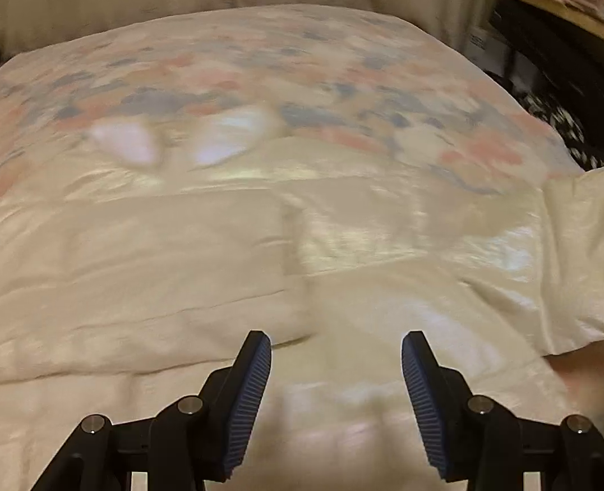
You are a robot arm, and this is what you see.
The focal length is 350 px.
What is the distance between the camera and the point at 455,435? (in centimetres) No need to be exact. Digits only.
6

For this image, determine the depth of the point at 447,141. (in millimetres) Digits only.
492

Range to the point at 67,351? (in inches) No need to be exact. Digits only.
8

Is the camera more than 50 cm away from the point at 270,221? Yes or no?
no

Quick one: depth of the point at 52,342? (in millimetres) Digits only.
202

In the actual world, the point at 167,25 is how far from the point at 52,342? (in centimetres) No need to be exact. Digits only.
115

